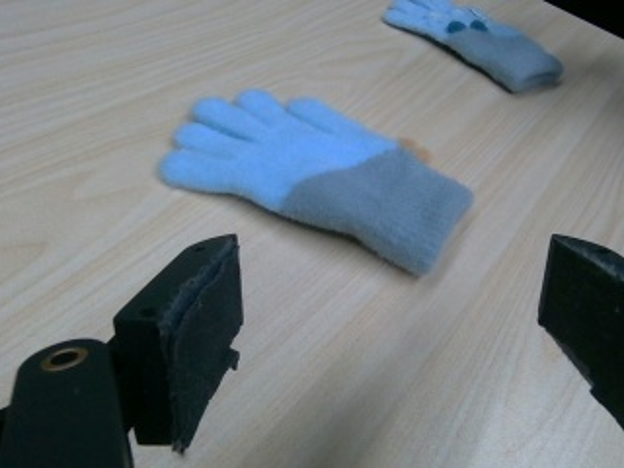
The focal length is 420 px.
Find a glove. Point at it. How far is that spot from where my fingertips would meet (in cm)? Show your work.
Where the fingertips would meet: at (393, 258), depth ≈ 11.2 cm
Glove: at (289, 156), depth ≈ 18.7 cm
Ahead = object depth − fingertip depth = 18.7 − 11.2 = 7.5 cm
Right of the fingertips ≈ -3.9 cm
Down from the fingertips ≈ -4.0 cm
Total distance = √(ahead² + right² + down²) = √(7.5² + (-3.9)² + (-4.0)²) = 9.4 cm
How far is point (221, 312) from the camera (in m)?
0.082
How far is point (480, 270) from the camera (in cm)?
18.0
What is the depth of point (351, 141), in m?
0.200
